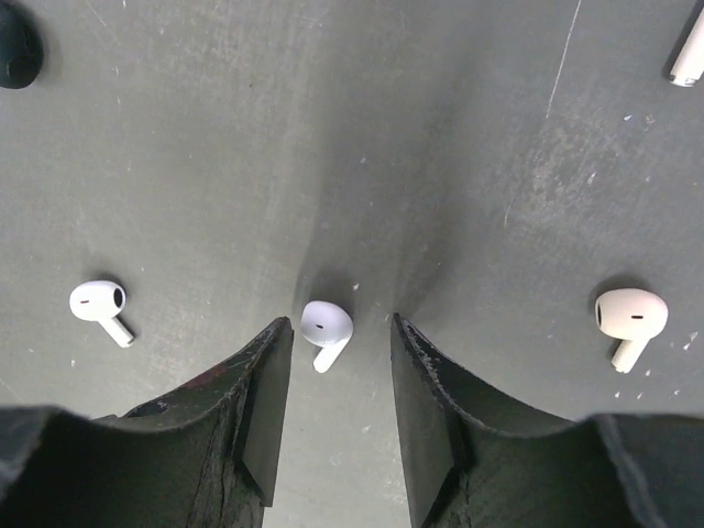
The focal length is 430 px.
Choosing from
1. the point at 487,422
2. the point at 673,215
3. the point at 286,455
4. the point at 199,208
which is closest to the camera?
the point at 487,422

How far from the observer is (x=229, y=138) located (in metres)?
0.133

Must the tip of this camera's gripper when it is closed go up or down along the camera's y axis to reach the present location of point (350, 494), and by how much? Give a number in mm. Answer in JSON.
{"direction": "down", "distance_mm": 87}

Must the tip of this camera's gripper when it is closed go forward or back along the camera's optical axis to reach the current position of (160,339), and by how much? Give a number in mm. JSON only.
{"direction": "forward", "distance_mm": 30}

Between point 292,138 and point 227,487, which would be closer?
point 227,487

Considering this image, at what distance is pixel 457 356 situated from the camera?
0.155 metres

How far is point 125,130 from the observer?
5.47 inches

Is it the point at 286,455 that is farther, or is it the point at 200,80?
the point at 286,455

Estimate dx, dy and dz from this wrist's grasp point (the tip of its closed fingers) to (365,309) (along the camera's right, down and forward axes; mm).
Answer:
(9, -5, 4)

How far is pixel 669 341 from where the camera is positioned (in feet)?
0.447

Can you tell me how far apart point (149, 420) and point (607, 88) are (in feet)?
0.412

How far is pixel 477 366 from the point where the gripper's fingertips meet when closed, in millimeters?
52

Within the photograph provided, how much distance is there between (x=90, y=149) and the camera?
14.4 centimetres

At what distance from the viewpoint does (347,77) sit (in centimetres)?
11.9

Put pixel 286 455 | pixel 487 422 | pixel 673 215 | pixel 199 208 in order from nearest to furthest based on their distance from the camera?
pixel 487 422 < pixel 673 215 < pixel 199 208 < pixel 286 455

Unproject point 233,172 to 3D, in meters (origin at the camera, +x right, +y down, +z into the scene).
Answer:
(-0.038, -0.031, 0.138)

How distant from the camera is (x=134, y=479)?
0.044 metres

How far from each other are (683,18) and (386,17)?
6.9 centimetres

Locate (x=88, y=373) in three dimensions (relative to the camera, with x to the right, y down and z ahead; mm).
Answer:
(-122, 49, 198)

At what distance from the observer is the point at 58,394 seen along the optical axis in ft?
0.686

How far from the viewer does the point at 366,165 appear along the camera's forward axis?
0.129 meters

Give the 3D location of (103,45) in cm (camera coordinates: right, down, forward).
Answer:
(-7.4, -6.6, 12.8)

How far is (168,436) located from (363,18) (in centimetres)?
10.8

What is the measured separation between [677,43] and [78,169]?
0.591ft

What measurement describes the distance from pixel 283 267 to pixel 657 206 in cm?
11.5

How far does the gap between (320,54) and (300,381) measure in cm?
11.9
